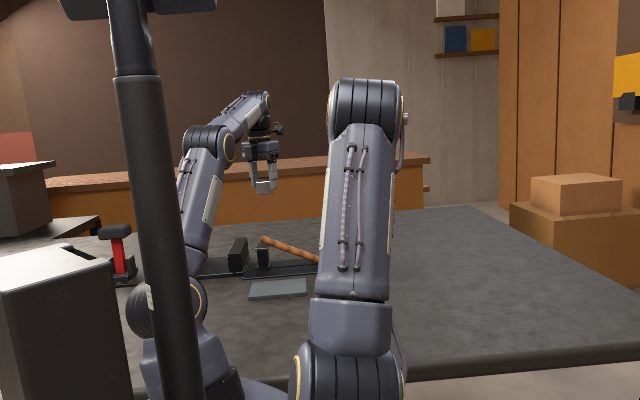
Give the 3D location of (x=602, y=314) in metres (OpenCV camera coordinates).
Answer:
(0.705, 0.286, 1.087)

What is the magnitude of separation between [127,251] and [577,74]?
13.239 ft

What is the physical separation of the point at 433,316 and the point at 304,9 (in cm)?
532.9

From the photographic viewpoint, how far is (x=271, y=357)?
1.005 m

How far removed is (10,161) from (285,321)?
20.540 ft

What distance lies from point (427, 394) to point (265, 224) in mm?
1169

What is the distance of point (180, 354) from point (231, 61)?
566.7 centimetres

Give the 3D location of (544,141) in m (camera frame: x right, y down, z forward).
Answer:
(2.371, -0.618, 4.603)

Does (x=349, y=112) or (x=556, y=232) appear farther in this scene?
(x=556, y=232)

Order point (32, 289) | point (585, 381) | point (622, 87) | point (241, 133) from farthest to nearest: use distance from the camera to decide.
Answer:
1. point (622, 87)
2. point (585, 381)
3. point (241, 133)
4. point (32, 289)

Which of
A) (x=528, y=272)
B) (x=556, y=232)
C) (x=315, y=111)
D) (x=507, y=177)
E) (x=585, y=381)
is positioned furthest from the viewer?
(x=315, y=111)

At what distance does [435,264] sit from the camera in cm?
151.5

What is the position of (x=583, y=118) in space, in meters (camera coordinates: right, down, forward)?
(2.383, -0.737, 3.941)

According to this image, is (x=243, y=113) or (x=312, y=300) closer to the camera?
(x=312, y=300)

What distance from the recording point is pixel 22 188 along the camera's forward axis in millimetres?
2632

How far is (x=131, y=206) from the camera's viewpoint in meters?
3.397

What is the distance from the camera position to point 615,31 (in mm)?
3464

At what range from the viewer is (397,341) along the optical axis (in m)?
0.511

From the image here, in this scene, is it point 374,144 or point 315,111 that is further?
point 315,111

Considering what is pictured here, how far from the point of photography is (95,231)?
9.898 ft

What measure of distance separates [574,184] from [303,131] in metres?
3.622

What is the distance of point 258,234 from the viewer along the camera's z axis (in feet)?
6.831

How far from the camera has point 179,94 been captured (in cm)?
578.9
